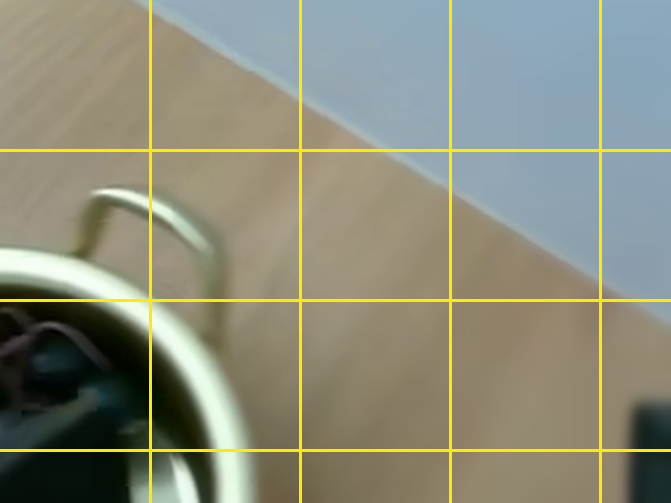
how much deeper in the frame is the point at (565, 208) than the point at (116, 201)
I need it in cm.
5.1
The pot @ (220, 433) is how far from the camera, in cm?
27.6
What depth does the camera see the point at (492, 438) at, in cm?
34.7
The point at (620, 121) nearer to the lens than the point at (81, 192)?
Yes.
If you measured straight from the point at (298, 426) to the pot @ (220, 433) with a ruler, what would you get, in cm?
8.0
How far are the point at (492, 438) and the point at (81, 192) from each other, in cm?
19.4
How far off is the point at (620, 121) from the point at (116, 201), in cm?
15.9
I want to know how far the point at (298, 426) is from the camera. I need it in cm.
35.3
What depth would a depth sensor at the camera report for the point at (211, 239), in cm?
37.9
